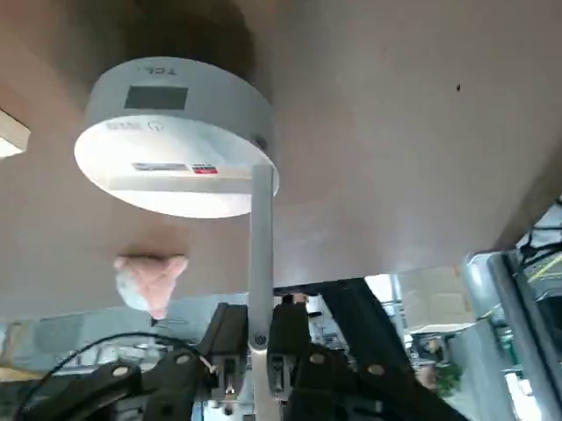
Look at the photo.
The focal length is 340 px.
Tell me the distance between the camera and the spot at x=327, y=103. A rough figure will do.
0.25 m.
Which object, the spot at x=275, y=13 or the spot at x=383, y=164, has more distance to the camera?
The spot at x=383, y=164.
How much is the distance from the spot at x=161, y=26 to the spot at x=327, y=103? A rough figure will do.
0.12 m.
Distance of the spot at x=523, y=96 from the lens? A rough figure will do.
0.25 m.
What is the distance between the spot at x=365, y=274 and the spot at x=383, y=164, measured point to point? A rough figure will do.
0.35 m.
